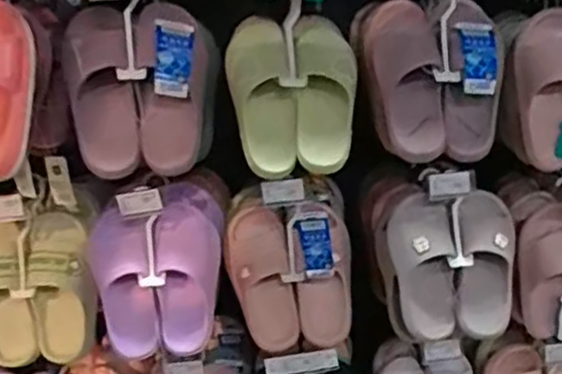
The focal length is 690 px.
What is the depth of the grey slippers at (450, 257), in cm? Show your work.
Edge pixels: (424, 191), (424, 342)
Real size ≈ 26.8 cm
Apparent size = 342 - 191 = 151 px
Depth = focal length · real size / apparent size = 690 · 26.8 / 151 = 122.5 cm
